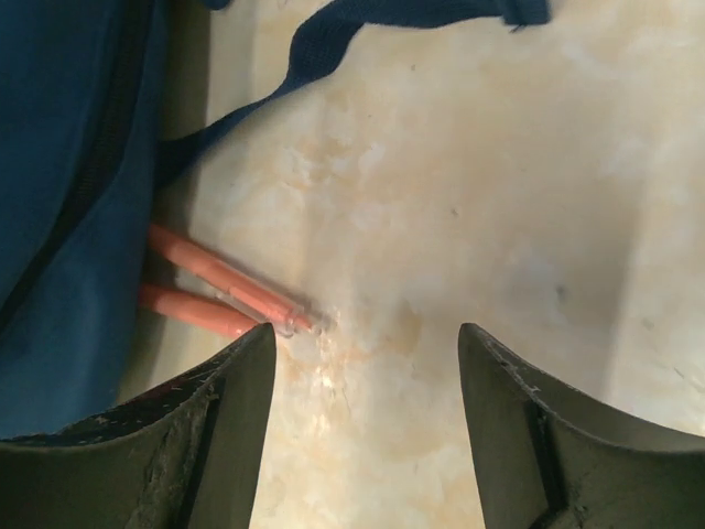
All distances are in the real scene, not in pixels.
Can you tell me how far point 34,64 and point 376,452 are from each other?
17.2cm

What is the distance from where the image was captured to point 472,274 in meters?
0.162

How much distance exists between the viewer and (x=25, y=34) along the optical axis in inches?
5.69

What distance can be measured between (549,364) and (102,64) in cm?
17.5

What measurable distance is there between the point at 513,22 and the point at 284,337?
0.144 meters

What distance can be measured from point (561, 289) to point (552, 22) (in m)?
0.084

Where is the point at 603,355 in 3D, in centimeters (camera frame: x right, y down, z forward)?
(7.8, 2.8, 14.2)

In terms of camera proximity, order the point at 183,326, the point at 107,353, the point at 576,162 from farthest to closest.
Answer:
the point at 183,326, the point at 107,353, the point at 576,162

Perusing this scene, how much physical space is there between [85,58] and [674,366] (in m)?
0.204

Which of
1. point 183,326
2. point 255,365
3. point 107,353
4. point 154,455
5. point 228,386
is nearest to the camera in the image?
point 154,455

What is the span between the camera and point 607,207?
0.460 ft

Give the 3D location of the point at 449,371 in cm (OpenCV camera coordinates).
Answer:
(3.5, 3.8, 16.7)

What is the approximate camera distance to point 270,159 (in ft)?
0.664

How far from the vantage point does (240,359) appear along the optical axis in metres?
0.110

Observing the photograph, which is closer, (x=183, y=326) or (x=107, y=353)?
(x=107, y=353)

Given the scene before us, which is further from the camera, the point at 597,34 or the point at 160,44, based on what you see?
the point at 160,44

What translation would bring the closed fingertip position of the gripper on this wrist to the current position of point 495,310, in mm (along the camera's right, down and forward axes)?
(43, -6, 9)

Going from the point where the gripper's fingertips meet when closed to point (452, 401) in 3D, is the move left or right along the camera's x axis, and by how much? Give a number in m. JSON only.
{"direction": "right", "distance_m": 0.030}

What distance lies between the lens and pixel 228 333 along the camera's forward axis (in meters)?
0.211

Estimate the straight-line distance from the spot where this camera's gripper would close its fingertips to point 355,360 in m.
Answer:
0.040

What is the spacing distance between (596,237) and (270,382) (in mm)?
108

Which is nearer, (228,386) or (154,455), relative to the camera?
(154,455)

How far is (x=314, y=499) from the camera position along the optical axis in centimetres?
19.7

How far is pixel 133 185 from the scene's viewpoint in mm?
185

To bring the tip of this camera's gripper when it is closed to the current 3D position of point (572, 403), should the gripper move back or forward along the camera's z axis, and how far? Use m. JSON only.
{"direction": "back", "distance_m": 0.066}

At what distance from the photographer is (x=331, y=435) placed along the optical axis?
192mm

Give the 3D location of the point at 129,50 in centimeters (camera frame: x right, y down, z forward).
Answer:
(-7.6, -7.3, 16.6)
